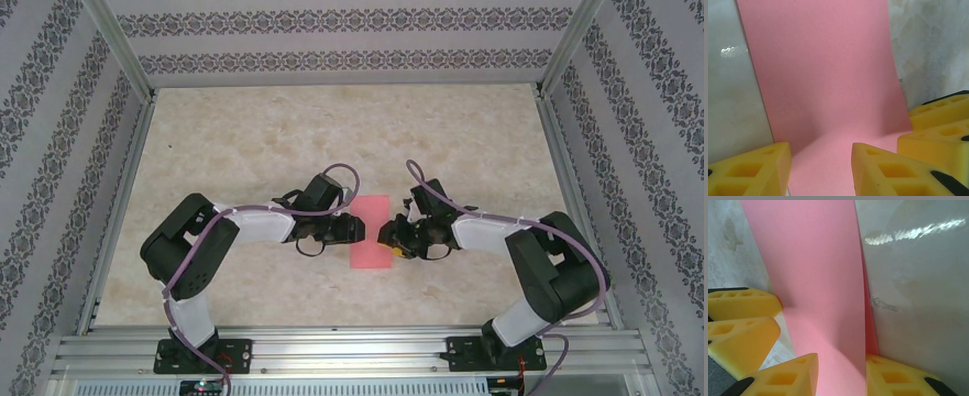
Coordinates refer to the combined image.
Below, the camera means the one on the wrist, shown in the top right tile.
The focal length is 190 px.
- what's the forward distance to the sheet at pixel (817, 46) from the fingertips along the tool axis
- 2.5 cm.
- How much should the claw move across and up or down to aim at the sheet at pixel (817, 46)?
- Left by 0.2 cm, up by 4.6 cm.
